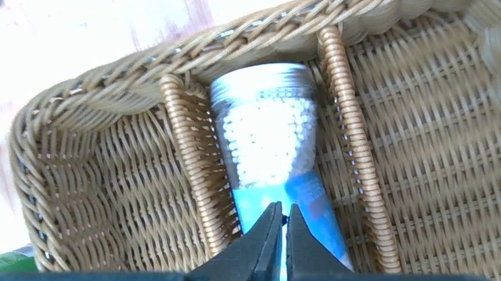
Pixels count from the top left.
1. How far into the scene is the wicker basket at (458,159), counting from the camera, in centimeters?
22.7cm
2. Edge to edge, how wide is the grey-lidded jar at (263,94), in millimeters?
51mm
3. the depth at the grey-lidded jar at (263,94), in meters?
0.180m
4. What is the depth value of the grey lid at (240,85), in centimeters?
18.1cm
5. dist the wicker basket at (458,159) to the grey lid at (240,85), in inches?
5.6in
